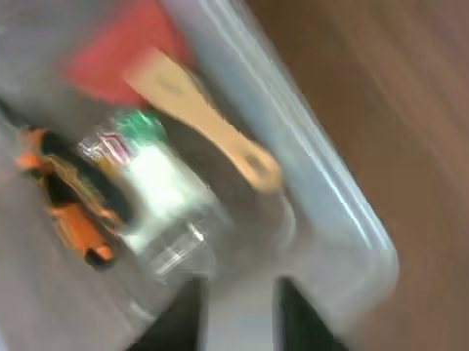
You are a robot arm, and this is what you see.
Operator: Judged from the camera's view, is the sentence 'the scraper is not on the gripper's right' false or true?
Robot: True
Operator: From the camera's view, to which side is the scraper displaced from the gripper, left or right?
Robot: Left
